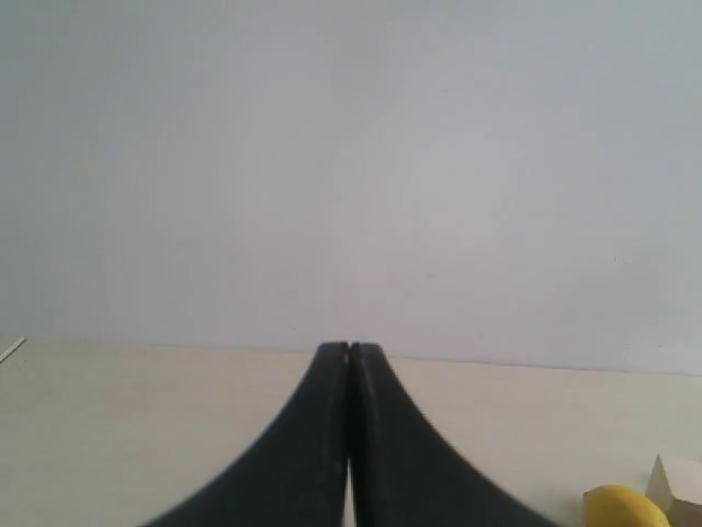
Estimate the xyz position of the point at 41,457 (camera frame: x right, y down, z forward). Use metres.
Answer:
(-0.282, 0.200, 0.500)

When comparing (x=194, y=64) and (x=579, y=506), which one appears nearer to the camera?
(x=579, y=506)

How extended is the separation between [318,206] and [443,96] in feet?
0.63

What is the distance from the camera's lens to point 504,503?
64mm

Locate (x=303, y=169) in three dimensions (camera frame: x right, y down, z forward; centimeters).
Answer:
(-5.4, -8.1, 62.9)

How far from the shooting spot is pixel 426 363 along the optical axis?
0.72 metres

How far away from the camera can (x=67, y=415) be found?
1.832 feet

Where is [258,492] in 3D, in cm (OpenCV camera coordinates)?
(-1.1, 3.0, 6.4)

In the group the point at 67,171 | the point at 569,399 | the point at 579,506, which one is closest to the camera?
the point at 579,506

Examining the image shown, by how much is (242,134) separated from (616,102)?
42.6cm

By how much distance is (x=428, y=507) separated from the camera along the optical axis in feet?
0.20

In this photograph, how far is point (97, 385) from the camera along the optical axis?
61.2 centimetres

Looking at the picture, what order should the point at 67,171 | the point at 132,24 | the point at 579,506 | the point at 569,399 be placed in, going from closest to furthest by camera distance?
the point at 579,506
the point at 132,24
the point at 67,171
the point at 569,399

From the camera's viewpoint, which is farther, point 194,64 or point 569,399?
point 569,399

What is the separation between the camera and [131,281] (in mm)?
672

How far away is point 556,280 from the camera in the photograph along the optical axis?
70.2 centimetres

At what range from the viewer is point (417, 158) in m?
0.63

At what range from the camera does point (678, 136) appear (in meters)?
0.64

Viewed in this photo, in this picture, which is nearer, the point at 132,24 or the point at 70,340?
the point at 132,24

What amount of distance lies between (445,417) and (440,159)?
0.969ft

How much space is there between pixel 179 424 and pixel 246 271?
194mm

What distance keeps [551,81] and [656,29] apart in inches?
4.76

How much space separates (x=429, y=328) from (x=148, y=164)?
1.326 feet
